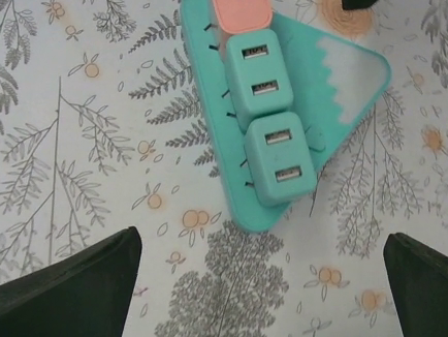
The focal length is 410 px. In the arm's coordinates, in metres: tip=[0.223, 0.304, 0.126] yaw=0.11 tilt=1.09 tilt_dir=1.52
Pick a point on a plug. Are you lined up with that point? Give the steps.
Plug: at (279, 158)
Where the gripper would land if lowered straight down: (210, 252)
Offset right in the image ≈ 0.017 m
Offset up in the image ≈ 0.040 m
Image right, in the arm's axes = (cos(yaw), sin(yaw)) = (cos(0.11), sin(0.11)) = (0.994, 0.110)
Image up, in the arm's axes = (-sin(yaw), cos(yaw)) = (-0.110, 0.994)
Move = offset right × image right + offset up × image up = 0.017 × (0.994, 0.110) + 0.040 × (-0.110, 0.994) = (0.012, 0.042) m
Goal = tip + move = (0.223, 0.304) + (0.012, 0.042) = (0.235, 0.346) m
Length of the move = √(0.012² + 0.042²) = 0.044 m
Lined up (within 0.02 m)? 0.044 ≥ 0.02, so no
